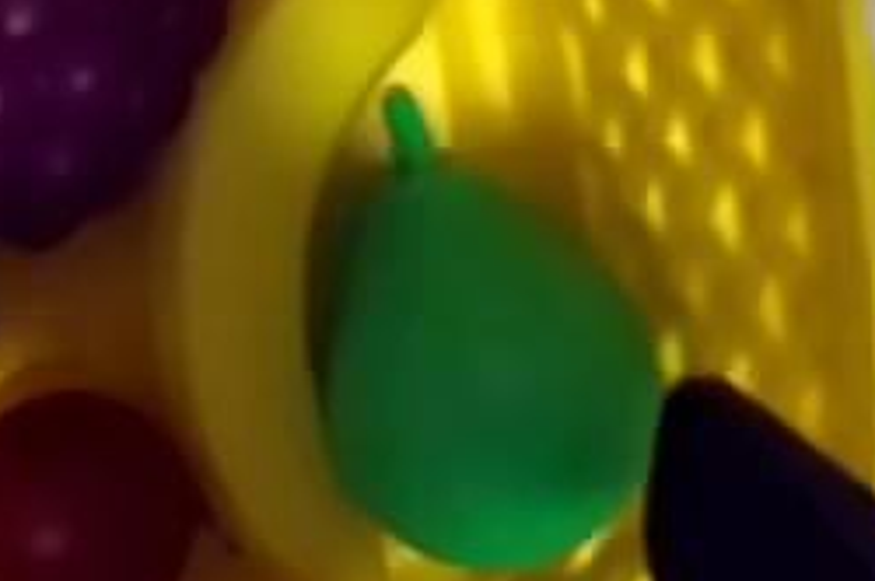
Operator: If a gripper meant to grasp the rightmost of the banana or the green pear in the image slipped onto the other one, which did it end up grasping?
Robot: the banana
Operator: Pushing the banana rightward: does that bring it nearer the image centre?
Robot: yes
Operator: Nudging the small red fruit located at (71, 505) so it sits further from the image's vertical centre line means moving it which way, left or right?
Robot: left
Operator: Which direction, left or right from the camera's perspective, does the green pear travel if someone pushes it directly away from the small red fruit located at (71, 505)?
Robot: right
